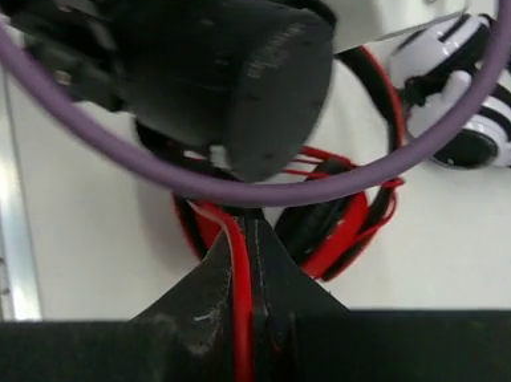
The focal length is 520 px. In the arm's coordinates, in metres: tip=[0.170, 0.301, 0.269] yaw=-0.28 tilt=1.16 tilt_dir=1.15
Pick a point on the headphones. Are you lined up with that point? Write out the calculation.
Headphones: pixel (434, 63)
Spot straight below the gripper: (135, 265)
Gap right in the image ~ 0.241 m
Gap up in the image ~ 0.171 m
Image right, in the arm's axes = (cos(yaw), sin(yaw)) = (cos(-0.28), sin(-0.28)) = (0.961, -0.276)
Image up, in the arm's axes = (-sin(yaw), cos(yaw)) = (0.276, 0.961)
Move = gap right * image right + gap up * image up = 0.241 * (0.961, -0.276) + 0.171 * (0.276, 0.961) = (0.279, 0.098) m
Target = tip + move = (0.170, 0.301) + (0.279, 0.098) = (0.449, 0.399) m
Distance to move = sqrt(0.279**2 + 0.098**2) = 0.296 m
Lined up (within 0.02 m)? 0.296 >= 0.02, so no
